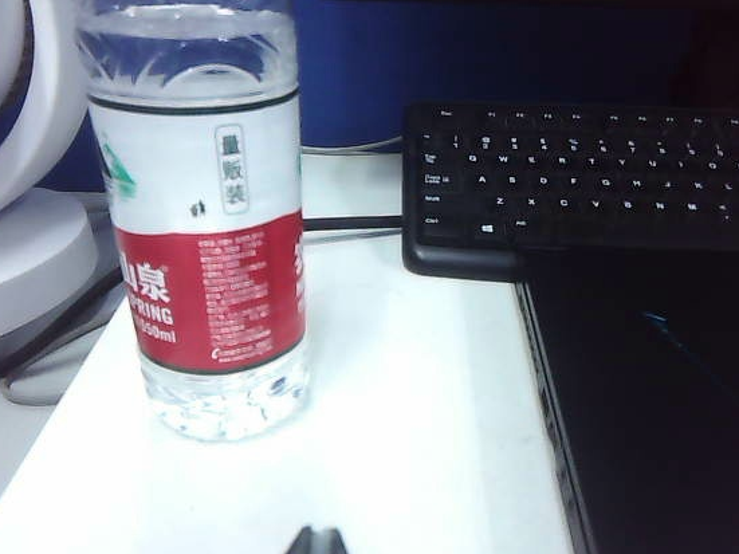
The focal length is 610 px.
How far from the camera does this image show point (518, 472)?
22.1 cm

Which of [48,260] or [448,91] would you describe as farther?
[448,91]

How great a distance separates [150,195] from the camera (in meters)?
0.180

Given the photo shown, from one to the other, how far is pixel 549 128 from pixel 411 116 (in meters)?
0.092

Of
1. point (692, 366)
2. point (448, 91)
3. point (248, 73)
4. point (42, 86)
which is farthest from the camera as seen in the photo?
point (448, 91)

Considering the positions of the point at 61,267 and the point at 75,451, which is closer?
the point at 75,451

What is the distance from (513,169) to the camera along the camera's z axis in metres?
0.379

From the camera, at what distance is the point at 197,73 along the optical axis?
166 millimetres

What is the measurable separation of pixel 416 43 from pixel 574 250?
248mm

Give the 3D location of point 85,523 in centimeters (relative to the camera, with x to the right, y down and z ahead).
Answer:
(-9.2, 8.0, 19.7)

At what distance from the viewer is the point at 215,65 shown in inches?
6.58

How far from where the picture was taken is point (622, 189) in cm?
36.8

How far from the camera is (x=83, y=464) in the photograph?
0.719 feet

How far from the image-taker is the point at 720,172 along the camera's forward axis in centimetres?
38.0

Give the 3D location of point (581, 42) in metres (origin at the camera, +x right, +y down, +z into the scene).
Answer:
(0.167, -0.185, 0.485)

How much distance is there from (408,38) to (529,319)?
0.300 m

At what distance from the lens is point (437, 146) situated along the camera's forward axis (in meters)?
0.394

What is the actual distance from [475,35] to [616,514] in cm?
40.5

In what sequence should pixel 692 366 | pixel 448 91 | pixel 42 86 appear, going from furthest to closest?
pixel 448 91
pixel 42 86
pixel 692 366

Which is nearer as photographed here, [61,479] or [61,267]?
[61,479]

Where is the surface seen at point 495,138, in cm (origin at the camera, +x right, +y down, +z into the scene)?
(8.2, -9.0, 39.8)

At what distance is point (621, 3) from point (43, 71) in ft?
1.091

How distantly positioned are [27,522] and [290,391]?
94 mm
